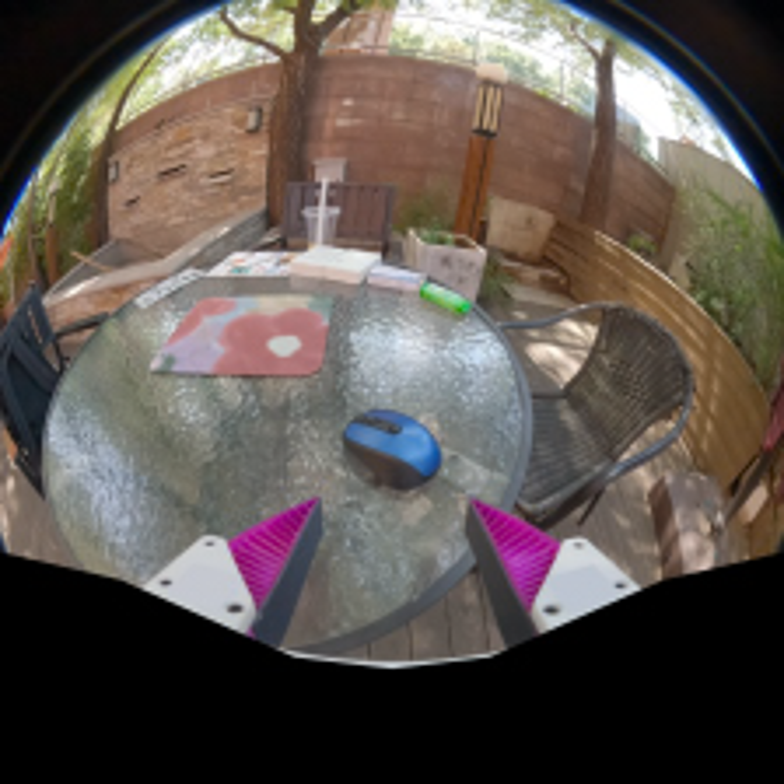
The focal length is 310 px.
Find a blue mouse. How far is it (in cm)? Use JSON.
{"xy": [393, 446], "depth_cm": 25.5}
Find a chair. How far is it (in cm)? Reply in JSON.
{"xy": [624, 379], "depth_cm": 71.6}
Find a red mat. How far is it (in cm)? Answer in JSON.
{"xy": [243, 337], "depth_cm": 38.9}
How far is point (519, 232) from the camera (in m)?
2.958
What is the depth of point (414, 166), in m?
2.626
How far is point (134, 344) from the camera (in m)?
0.355
